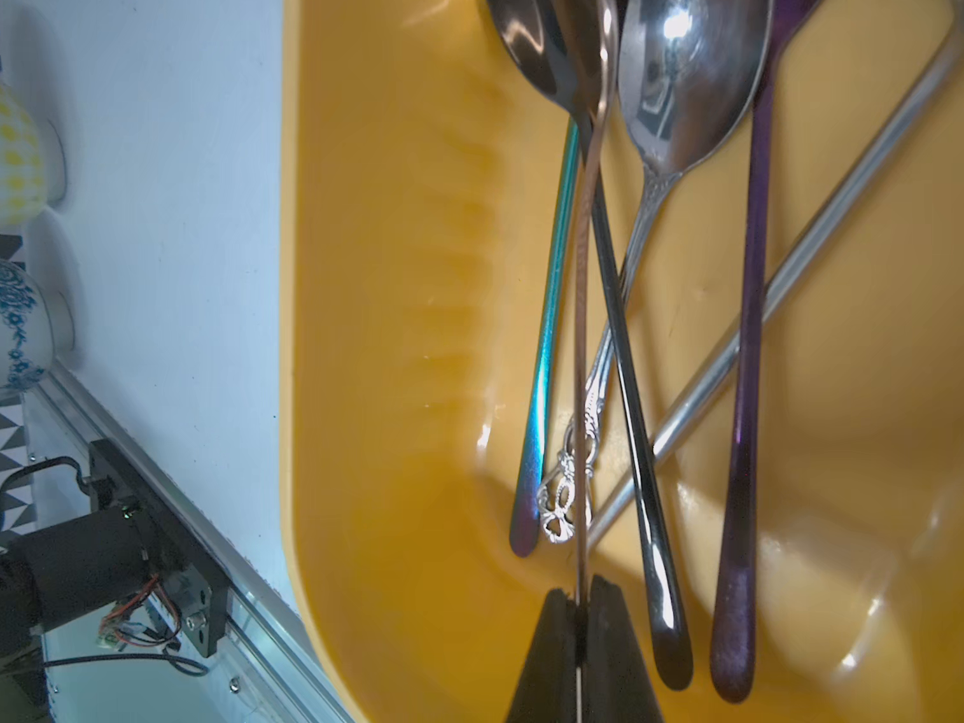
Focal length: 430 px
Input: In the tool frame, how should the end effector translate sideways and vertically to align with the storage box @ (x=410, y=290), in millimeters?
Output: left 43 millimeters / up 49 millimeters
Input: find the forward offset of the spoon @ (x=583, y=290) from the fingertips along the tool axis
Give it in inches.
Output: around 2.3 inches
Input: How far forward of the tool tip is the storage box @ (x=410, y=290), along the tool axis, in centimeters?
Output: around 5.2 centimeters
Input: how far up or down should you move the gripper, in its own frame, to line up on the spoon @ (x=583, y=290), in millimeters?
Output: up 47 millimeters
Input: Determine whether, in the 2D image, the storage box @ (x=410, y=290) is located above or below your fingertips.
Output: above
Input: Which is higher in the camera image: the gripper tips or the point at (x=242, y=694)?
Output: the gripper tips
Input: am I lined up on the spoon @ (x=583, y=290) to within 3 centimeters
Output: nope
